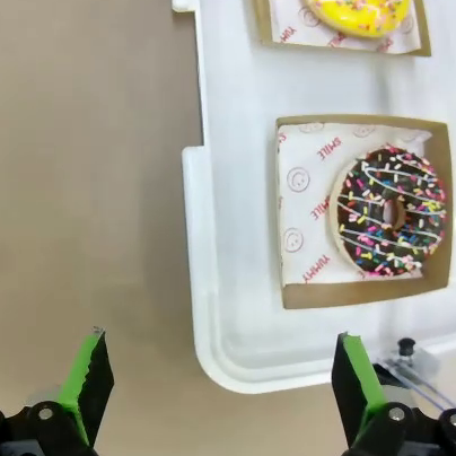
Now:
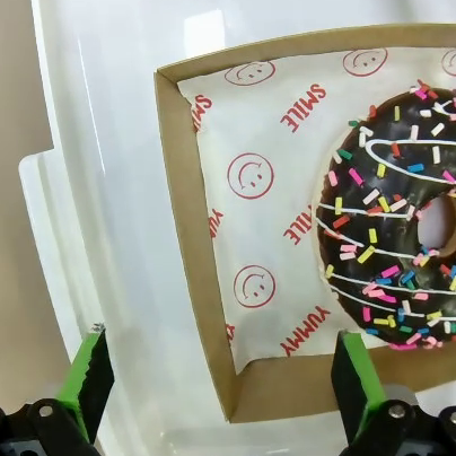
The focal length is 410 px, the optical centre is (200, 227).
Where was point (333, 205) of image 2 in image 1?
[347, 195]
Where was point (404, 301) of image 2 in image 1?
[376, 245]
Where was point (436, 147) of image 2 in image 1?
[396, 174]
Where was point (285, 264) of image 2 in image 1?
[311, 228]
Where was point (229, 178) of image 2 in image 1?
[287, 179]
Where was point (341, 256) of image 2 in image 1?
[349, 219]
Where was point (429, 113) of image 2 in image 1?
[394, 159]
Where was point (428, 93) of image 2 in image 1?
[394, 149]
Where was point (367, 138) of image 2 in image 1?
[365, 166]
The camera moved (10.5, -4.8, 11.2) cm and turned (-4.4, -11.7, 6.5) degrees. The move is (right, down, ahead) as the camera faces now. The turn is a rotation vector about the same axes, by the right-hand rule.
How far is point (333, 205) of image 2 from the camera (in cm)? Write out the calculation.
In image 1: (347, 195)
Lens distortion: too large to triangulate
Depth by eye ~ 12.5 cm
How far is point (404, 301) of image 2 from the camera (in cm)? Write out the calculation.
In image 1: (376, 245)
Lens distortion: too large to triangulate
Depth by eye ~ 12.2 cm
